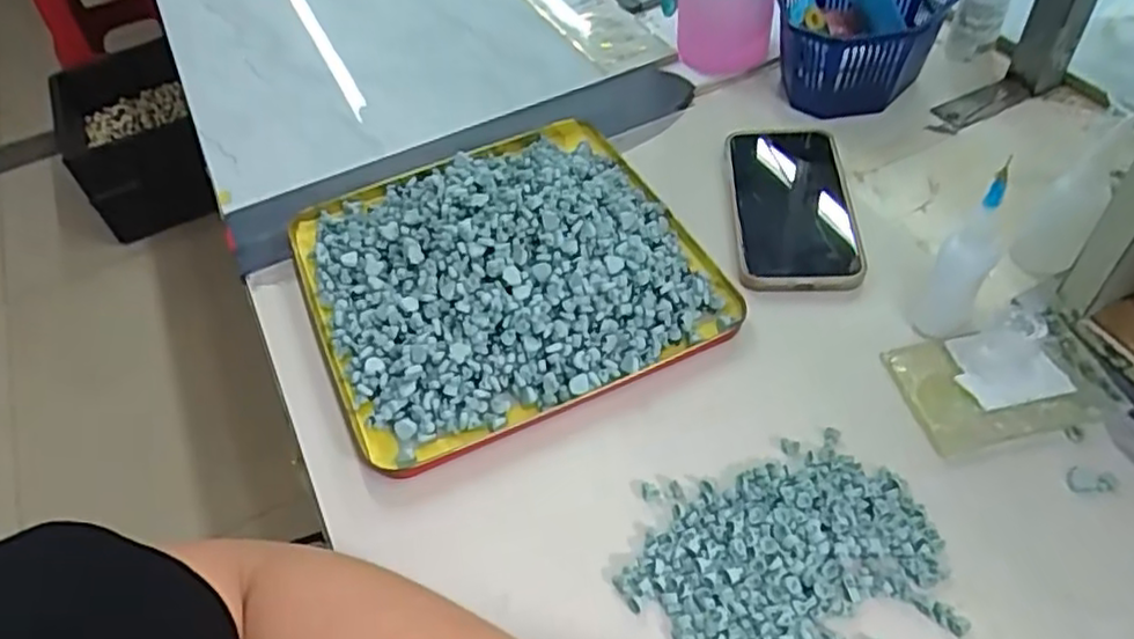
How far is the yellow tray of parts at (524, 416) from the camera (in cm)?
49.6
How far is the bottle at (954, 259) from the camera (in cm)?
42.3
